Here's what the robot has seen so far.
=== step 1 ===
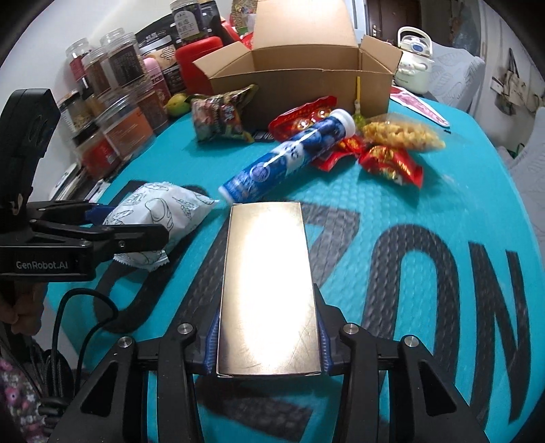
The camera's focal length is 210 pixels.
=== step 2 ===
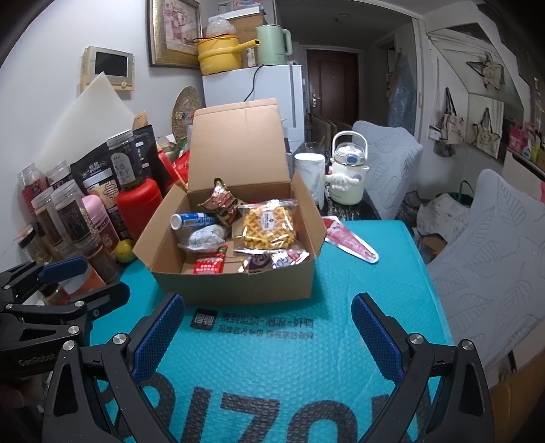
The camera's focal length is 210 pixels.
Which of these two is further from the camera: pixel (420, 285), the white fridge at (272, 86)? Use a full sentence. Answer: Of pixel (420, 285) and the white fridge at (272, 86), the one with the larger depth is the white fridge at (272, 86).
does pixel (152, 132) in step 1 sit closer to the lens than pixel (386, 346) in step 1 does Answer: no
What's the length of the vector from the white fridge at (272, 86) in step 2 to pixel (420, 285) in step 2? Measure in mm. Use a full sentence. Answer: The real-world distance between the white fridge at (272, 86) in step 2 and pixel (420, 285) in step 2 is approximately 1008 millimetres.
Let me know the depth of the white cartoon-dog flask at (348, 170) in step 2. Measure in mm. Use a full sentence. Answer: The range from the camera to the white cartoon-dog flask at (348, 170) in step 2 is 474 millimetres.
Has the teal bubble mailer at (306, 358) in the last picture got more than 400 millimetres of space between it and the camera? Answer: no
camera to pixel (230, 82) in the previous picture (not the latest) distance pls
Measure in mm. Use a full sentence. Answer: The distance between the lens and pixel (230, 82) in the previous picture (not the latest) is 213 millimetres.
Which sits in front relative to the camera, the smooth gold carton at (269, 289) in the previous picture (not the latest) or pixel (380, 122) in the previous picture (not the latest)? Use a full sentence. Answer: From the camera's viewpoint, the closer of the smooth gold carton at (269, 289) in the previous picture (not the latest) and pixel (380, 122) in the previous picture (not the latest) is the smooth gold carton at (269, 289) in the previous picture (not the latest).
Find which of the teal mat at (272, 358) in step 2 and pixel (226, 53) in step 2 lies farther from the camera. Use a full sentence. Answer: From the camera's viewpoint, the farther of the teal mat at (272, 358) in step 2 and pixel (226, 53) in step 2 is pixel (226, 53) in step 2.
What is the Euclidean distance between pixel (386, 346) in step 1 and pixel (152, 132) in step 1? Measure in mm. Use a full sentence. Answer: From pixel (386, 346) in step 1 to pixel (152, 132) in step 1 it is 424 millimetres.
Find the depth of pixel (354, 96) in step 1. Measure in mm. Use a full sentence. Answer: From the lens, pixel (354, 96) in step 1 is about 198 millimetres away.
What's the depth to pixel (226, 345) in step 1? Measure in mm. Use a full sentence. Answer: Along the camera's viewing axis, pixel (226, 345) in step 1 is 80 millimetres out.
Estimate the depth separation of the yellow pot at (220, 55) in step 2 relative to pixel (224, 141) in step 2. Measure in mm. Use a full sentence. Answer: The difference in camera distance, the yellow pot at (220, 55) in step 2 minus pixel (224, 141) in step 2, is 262 millimetres.
